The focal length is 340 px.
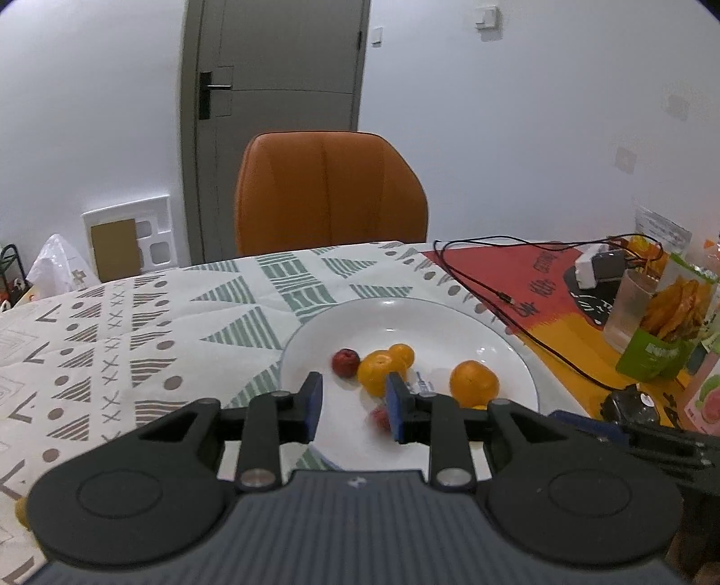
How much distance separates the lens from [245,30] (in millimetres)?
1086

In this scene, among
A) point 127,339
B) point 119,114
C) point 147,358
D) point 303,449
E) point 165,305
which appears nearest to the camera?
point 303,449

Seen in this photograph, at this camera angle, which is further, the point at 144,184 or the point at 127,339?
the point at 144,184

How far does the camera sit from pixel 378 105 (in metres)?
1.385

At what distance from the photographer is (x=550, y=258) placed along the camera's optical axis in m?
0.602

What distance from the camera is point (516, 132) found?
800 mm

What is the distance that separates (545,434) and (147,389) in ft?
0.941

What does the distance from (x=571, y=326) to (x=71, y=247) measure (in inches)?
70.74

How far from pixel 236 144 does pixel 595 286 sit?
1.511 meters

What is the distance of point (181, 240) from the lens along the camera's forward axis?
148.0cm

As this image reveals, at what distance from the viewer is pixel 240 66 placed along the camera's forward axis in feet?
3.869

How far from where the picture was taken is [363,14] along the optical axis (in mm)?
1237

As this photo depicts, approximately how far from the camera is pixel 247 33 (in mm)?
1095

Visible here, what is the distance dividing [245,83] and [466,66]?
97.3 centimetres

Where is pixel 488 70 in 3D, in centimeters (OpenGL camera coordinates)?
(41.1, 71.8, -80.4)

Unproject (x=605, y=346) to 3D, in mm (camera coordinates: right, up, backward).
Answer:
(343, -64, -365)

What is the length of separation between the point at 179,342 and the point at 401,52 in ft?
4.714

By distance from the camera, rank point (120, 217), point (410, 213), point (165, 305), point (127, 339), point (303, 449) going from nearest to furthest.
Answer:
1. point (303, 449)
2. point (127, 339)
3. point (165, 305)
4. point (410, 213)
5. point (120, 217)

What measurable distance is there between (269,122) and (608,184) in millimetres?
1411

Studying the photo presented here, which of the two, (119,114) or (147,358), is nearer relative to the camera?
(147,358)

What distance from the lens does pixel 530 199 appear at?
2.709ft

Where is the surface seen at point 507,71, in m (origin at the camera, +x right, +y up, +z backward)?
(0.446, 0.678, -0.746)

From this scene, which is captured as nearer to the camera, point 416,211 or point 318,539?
point 318,539
